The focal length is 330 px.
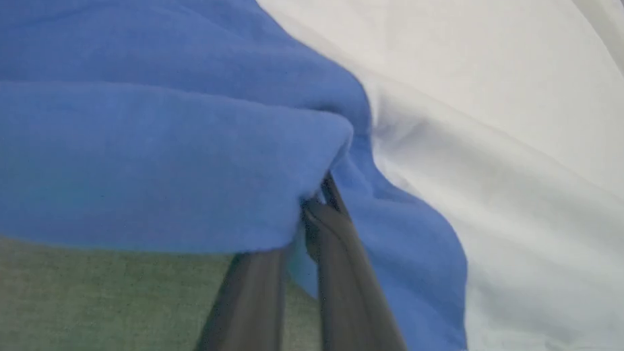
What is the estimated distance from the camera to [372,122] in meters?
0.148

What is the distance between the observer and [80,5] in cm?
10.7

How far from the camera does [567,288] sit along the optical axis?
176mm

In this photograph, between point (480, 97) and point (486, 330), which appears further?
point (480, 97)

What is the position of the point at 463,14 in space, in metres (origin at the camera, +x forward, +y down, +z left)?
(0.203, -0.102, -0.096)

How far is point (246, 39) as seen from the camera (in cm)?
13.2

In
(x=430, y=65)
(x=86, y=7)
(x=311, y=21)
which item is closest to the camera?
(x=86, y=7)

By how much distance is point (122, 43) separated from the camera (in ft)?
0.351

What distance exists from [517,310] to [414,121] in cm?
10.4

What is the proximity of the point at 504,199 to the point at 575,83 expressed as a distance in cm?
13.3

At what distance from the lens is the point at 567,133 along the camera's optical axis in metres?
0.215

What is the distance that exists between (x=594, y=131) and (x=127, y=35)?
28.7 cm

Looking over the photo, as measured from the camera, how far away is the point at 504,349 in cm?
16.6

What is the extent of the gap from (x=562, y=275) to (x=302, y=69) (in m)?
0.167

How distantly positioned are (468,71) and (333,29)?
3.47 inches

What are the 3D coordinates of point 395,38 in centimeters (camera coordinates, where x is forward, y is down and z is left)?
(17.4, -7.4, -4.5)

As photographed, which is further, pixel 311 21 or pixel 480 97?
pixel 480 97

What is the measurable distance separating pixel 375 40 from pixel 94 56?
0.424ft

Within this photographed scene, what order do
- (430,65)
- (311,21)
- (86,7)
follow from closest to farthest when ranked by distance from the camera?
(86,7), (311,21), (430,65)

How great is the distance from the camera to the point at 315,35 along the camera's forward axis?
0.151m

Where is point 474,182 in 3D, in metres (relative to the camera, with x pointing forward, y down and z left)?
(0.170, 0.003, -0.081)

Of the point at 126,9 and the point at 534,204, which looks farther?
the point at 534,204

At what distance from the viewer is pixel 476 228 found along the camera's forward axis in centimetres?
16.7
